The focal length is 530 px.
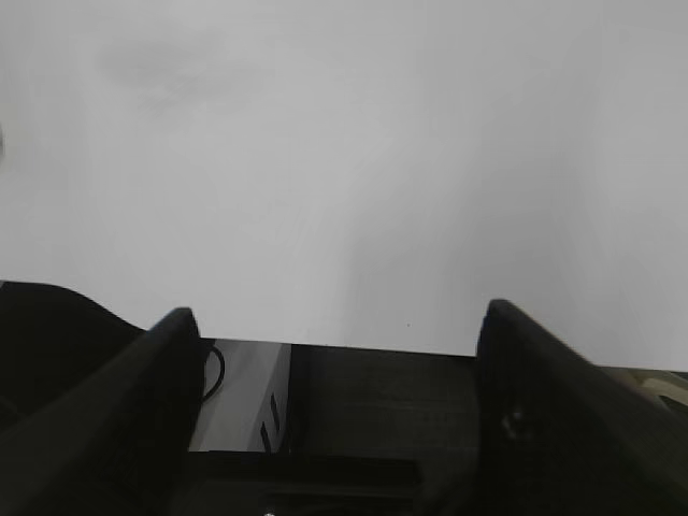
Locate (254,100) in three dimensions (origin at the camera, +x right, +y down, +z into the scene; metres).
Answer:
(-0.043, -0.064, 0.245)

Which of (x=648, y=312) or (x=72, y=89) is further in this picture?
(x=648, y=312)

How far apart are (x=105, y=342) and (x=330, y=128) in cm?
16.1

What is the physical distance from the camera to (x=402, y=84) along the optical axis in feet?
0.802

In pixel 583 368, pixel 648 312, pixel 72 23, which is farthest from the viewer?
pixel 648 312

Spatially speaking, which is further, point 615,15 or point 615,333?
point 615,333

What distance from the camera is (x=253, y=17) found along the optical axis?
23.6 centimetres

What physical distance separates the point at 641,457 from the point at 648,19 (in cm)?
23.6

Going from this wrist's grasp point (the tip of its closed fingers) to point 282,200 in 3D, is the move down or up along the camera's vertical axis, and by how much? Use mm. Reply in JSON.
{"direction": "up", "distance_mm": 44}

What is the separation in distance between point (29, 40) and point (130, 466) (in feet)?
0.737

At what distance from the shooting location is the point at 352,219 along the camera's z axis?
0.261m

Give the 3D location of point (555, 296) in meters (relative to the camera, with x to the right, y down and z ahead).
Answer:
(0.107, 0.030, 0.272)

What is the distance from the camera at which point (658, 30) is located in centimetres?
24.0

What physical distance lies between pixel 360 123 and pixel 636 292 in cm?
16.6

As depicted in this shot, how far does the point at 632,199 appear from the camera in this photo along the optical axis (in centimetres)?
26.0

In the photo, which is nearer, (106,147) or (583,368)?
(583,368)

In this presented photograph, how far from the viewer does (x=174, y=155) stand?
25.1 cm

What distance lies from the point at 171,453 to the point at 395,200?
0.580 feet

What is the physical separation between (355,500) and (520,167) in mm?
210

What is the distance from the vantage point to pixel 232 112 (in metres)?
0.247

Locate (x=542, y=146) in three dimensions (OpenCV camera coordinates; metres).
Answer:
(0.093, -0.044, 0.253)

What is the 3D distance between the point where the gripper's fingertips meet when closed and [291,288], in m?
0.151

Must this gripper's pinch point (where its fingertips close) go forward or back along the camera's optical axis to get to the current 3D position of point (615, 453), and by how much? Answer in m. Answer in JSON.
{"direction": "back", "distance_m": 0.053}

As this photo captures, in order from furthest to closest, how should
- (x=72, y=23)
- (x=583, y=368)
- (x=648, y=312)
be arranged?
(x=648, y=312) > (x=72, y=23) > (x=583, y=368)

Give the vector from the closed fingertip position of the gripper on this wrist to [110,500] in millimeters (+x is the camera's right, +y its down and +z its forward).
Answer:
(-33, 12, -45)

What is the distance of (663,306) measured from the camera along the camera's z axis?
0.274 metres

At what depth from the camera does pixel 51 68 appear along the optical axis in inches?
9.47
